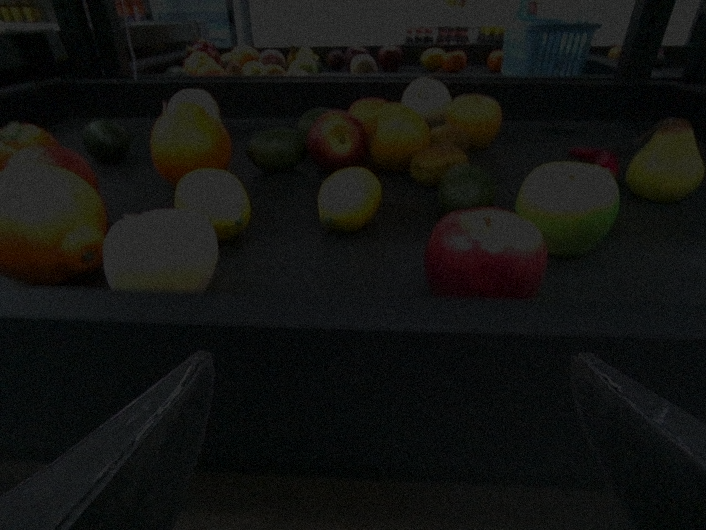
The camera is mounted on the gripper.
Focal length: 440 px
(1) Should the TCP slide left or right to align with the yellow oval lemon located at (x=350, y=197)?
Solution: left
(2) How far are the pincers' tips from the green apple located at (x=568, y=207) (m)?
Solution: It's 0.318 m.
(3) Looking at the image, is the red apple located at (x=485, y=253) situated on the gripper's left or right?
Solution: right
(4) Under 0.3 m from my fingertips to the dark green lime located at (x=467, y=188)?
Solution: No
